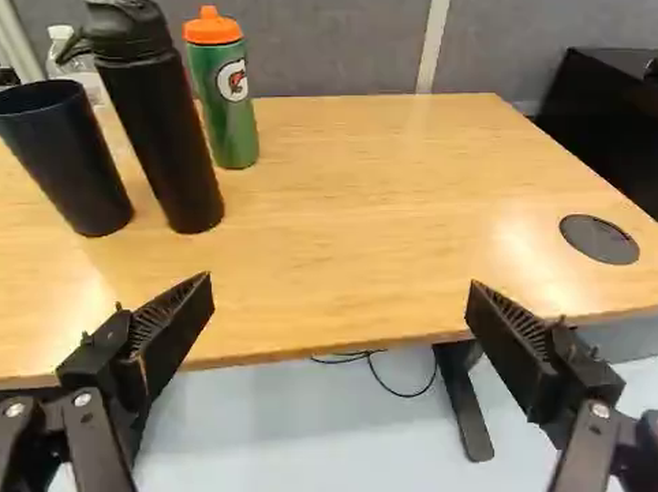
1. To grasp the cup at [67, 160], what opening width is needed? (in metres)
0.085 metres
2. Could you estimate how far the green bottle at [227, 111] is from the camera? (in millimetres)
462 millimetres
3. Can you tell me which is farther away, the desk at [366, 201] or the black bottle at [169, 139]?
the desk
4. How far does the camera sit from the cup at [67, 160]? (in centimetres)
33.7 centimetres
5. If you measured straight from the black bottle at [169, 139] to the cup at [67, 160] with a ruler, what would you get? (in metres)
0.112 metres
